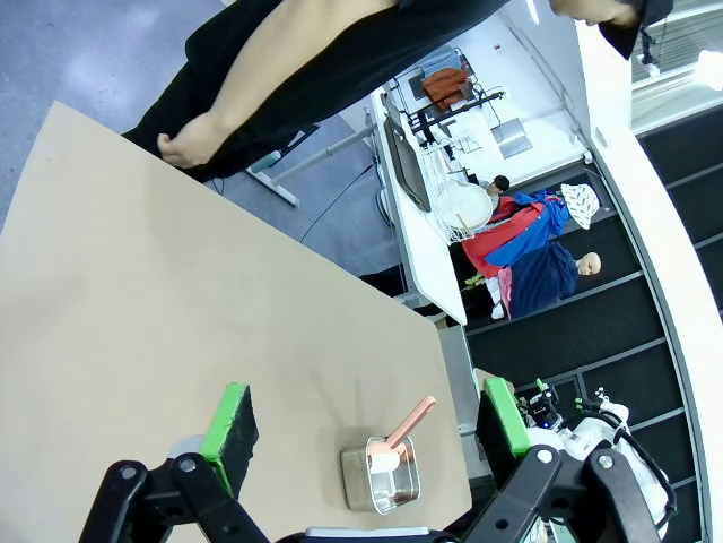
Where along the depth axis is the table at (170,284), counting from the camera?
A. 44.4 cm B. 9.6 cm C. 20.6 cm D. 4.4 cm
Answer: A.
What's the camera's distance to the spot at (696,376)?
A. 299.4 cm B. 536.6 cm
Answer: A.
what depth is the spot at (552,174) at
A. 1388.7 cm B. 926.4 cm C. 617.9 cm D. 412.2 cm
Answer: D.
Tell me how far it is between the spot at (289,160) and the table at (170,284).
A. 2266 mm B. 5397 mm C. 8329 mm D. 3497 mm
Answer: A.
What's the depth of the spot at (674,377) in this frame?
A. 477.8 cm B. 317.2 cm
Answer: B.
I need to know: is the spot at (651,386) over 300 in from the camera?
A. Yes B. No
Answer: B.
